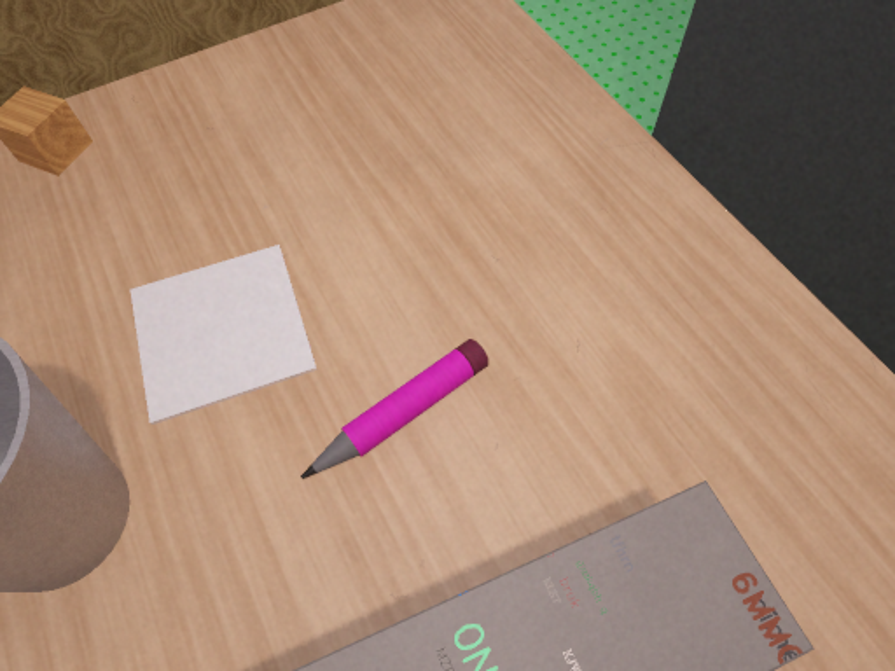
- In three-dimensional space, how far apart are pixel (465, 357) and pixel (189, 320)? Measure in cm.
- 14.9 cm
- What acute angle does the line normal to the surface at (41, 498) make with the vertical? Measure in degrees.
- 82°
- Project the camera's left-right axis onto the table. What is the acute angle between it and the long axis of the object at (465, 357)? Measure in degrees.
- 38°
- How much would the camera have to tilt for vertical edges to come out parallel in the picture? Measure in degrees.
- 60°
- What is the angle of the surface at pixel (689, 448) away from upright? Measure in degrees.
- 90°
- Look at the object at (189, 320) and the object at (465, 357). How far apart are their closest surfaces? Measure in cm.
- 3.8 cm
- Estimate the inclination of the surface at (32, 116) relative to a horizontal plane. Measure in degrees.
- 1°
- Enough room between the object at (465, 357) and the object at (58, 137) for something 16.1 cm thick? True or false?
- true
